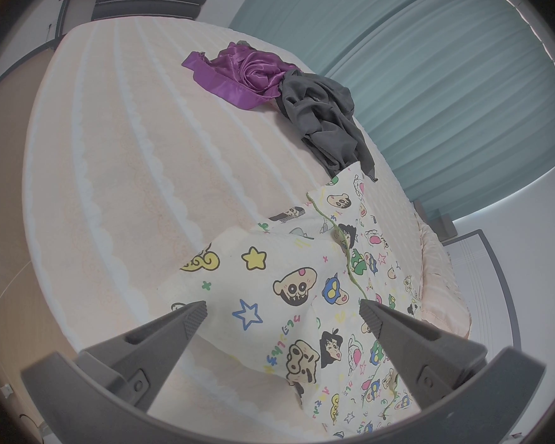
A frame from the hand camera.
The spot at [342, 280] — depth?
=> Roughly 0.232 m
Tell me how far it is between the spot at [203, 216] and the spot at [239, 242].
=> Roughly 0.049 m
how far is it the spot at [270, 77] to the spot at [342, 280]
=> Roughly 0.426 m
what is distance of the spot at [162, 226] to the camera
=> Roughly 0.132 m
